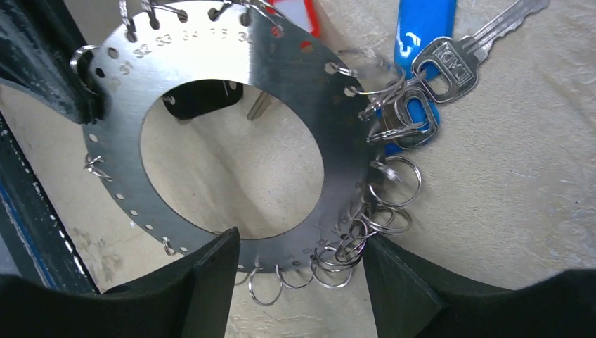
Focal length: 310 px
**Question:** From the camera's view, which side of the gripper is the blue-headed key @ (415, 113) not on, left or right?
**Answer:** left

**Question:** Which image half, left or right, should the arm drop a lid in so it shares a side with the silver key @ (457, 57)?
**Answer:** right

**Question:** Rejecting the object shown lower in the frame, which of the blue-headed key @ (415, 113) or the silver key @ (457, 57) would be chosen?
**Answer:** the silver key

